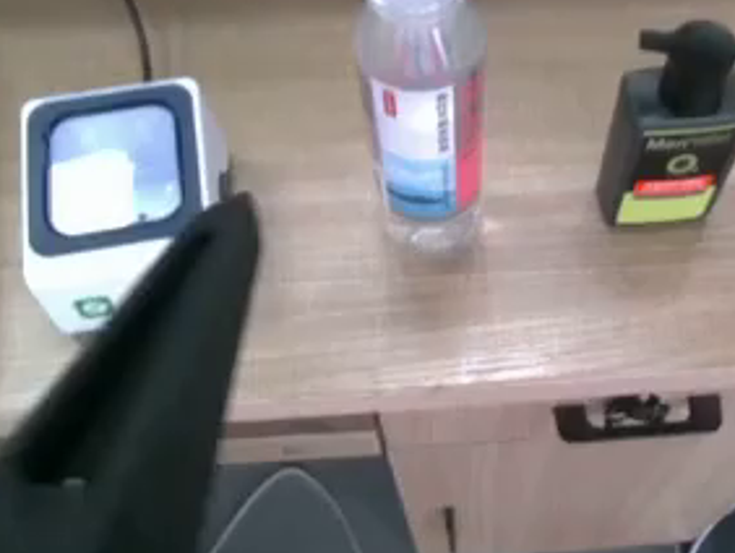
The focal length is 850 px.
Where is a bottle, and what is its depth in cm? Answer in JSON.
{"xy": [420, 43], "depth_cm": 32.2}
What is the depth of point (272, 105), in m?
0.524
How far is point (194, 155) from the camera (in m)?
0.424
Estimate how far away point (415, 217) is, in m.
0.433
